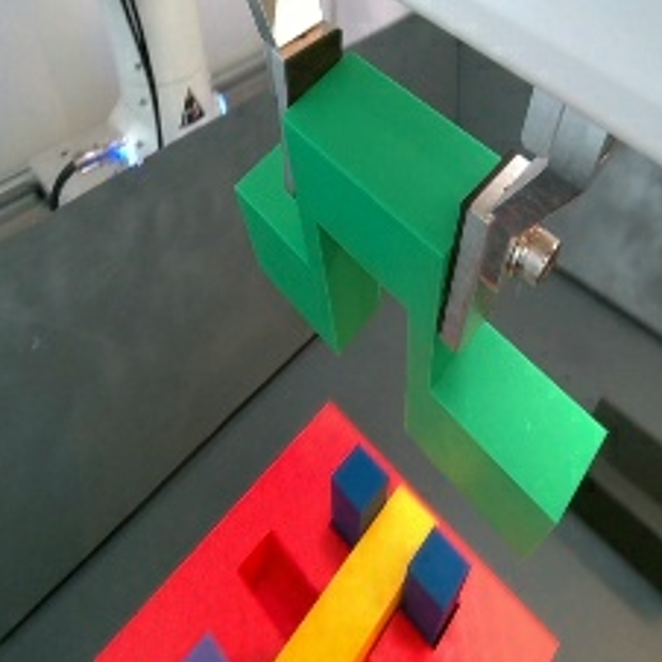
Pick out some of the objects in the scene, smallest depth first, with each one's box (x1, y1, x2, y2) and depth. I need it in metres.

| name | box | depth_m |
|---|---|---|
| blue block | [401, 527, 472, 644] | 0.287 |
| blue block | [331, 445, 390, 545] | 0.318 |

